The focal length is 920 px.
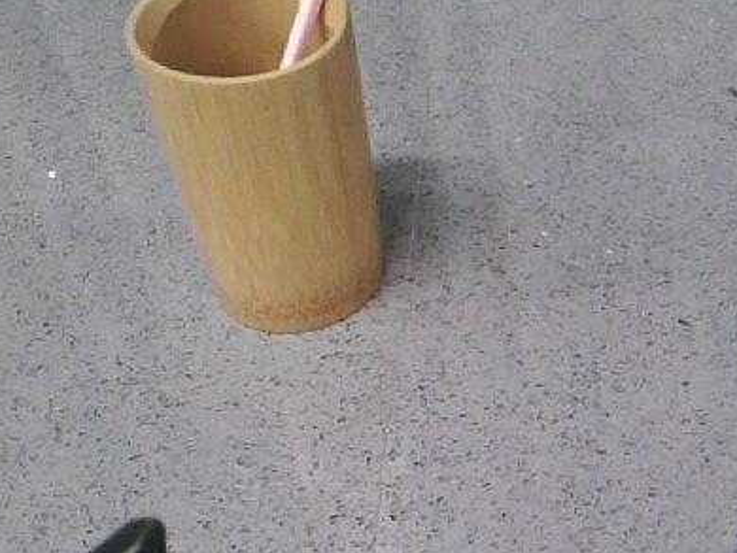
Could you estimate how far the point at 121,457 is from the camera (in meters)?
0.371

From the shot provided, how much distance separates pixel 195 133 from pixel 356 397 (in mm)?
122

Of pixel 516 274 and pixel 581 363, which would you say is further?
pixel 516 274

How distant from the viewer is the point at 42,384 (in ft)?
1.322

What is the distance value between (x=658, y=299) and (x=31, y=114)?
360 mm

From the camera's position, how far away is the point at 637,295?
1.314 ft

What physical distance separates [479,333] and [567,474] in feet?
0.261

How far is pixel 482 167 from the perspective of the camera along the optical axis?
475 millimetres

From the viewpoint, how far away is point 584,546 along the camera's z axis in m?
0.319

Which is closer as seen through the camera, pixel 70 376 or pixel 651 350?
pixel 651 350

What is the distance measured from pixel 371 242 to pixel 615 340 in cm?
11.2

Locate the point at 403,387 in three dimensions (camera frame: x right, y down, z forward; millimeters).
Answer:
(14, 46, 379)

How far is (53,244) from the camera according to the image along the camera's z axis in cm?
46.6

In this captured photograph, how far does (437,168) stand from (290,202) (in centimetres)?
14.4

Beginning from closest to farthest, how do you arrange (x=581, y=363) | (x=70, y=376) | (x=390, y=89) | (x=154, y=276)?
(x=581, y=363), (x=70, y=376), (x=154, y=276), (x=390, y=89)

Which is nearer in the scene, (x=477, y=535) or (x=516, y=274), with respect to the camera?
(x=477, y=535)

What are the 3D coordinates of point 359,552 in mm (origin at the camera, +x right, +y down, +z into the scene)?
(-3, 99, 329)

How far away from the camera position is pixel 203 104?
0.322 m

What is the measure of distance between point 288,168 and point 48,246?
17.7cm

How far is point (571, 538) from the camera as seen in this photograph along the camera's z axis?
322mm

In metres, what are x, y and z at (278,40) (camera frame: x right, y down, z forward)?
(-0.035, -0.094, 0.382)

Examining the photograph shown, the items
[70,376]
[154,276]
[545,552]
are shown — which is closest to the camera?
[545,552]

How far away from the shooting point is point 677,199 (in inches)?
17.41
